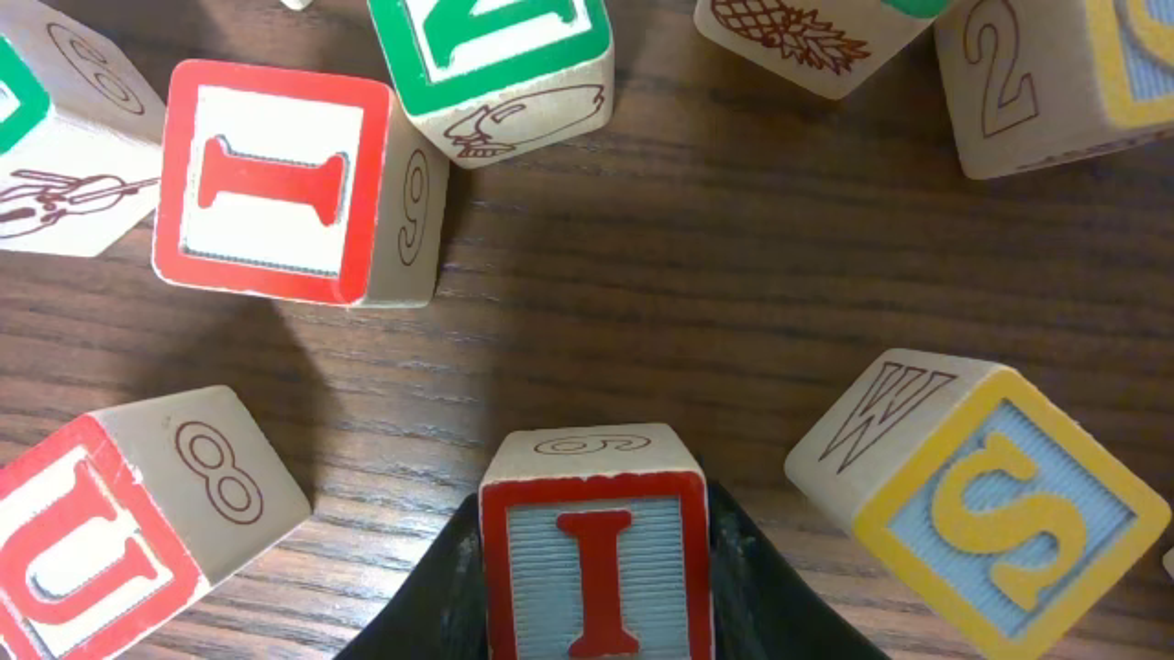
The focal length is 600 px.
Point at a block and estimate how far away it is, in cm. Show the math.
Location: (307, 175)
Edge pixels: (289, 300), (316, 74)
Size in the image = √((316 - 289)² + (300 - 74)²) = 228 px
Physical size ≈ 3.0 cm
Depth = focal length · physical size / size in the image = 600 · 3.0 / 228 = 7.9 cm
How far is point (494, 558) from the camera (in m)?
0.079
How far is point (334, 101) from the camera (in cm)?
7.9
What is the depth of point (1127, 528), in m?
0.074
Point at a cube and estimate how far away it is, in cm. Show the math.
Location: (947, 466)
Edge pixels: (899, 578), (1053, 405)
Size in the image = √((1053 - 899)² + (578 - 405)²) = 232 px
Physical size ≈ 2.9 cm
Depth = focal length · physical size / size in the image = 600 · 2.9 / 232 = 7.5 cm
